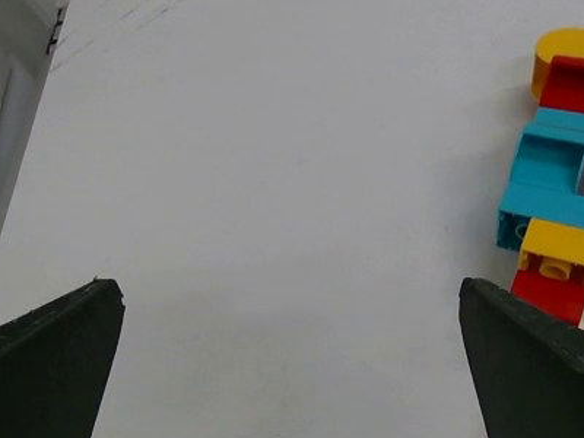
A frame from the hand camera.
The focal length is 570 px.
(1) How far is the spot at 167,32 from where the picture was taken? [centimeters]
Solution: Maybe 52.5 cm.
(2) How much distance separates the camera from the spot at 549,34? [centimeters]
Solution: The depth is 34.2 cm.
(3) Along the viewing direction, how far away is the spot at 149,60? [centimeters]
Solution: It's roughly 51.2 cm from the lens.
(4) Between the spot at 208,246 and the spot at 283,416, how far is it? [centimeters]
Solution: Close to 12.8 cm.
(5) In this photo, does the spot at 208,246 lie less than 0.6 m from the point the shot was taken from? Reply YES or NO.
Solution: YES.
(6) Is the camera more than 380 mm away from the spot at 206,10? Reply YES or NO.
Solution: YES.
